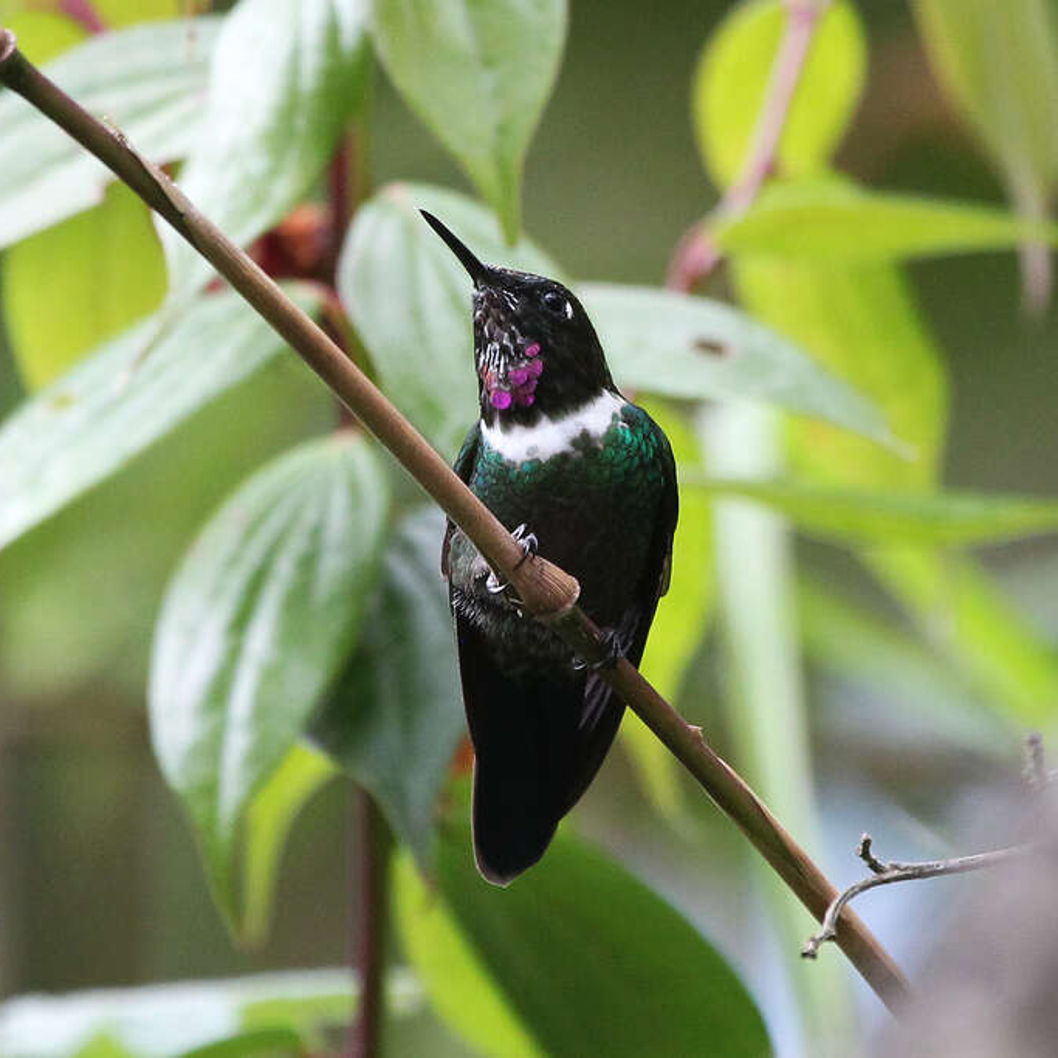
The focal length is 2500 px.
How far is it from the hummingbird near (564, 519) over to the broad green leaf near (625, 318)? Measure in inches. approx. 1.2 in
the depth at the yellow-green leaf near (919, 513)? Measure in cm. approx. 37.7 cm
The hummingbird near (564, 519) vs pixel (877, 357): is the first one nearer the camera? yes
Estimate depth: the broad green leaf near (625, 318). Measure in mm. approx. 373 mm
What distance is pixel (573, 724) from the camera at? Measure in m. approx. 0.359 m
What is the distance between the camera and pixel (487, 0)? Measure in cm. approx. 32.6 cm
